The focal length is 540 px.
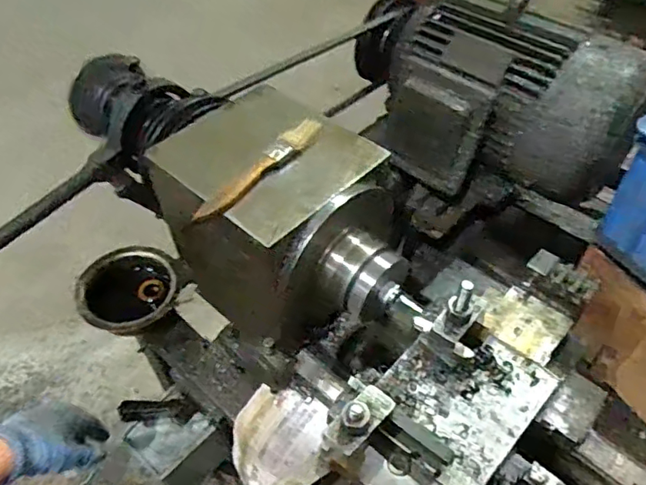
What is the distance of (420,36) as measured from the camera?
71.6cm

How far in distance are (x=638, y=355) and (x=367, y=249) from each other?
34.6 cm

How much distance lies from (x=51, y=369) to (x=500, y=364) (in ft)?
4.629

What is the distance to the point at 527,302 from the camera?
0.552 m

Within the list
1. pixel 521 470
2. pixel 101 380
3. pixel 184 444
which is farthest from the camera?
pixel 101 380

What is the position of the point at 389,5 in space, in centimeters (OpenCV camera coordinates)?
(9.2, -33.0, 77.4)

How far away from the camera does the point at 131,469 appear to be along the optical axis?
4.178 feet

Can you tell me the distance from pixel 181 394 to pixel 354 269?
358 mm

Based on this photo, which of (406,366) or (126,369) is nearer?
(406,366)

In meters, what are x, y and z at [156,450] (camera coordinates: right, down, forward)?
(-0.215, 0.269, 0.685)

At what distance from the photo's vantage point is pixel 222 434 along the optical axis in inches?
27.03

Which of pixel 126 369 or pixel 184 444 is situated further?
pixel 126 369

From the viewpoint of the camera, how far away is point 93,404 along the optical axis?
56.76 inches

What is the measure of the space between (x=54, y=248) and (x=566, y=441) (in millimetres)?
1581

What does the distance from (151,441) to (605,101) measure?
0.671 meters

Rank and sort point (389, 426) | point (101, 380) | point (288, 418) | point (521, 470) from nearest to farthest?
1. point (389, 426)
2. point (521, 470)
3. point (288, 418)
4. point (101, 380)

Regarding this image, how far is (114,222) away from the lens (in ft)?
5.870

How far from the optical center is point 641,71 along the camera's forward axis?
613 millimetres

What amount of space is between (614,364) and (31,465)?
2.061ft

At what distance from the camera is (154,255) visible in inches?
29.23

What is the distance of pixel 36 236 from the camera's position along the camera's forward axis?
157.7 cm

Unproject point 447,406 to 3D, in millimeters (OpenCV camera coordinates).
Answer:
(101, 135, 440)

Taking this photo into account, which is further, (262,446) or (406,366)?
(262,446)
